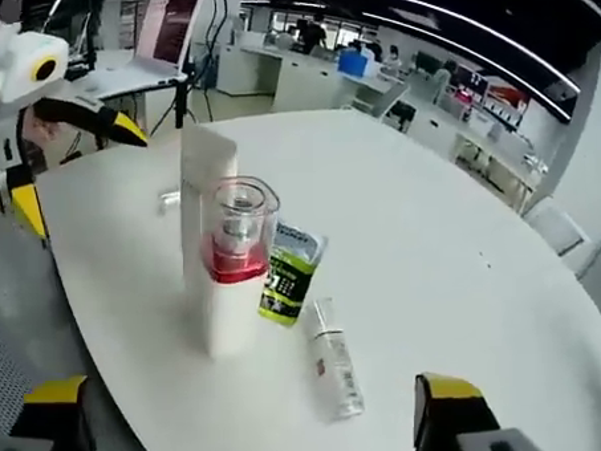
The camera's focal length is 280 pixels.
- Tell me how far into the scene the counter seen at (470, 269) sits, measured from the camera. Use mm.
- 444 millimetres
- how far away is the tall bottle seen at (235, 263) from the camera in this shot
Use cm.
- 15.6 centimetres
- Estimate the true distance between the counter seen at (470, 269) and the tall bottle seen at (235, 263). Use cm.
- 45.9 centimetres
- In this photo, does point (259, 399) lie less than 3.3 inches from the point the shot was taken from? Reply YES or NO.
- NO
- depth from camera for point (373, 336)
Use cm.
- 29.0 centimetres
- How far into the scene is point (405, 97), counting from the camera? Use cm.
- 237.8 centimetres
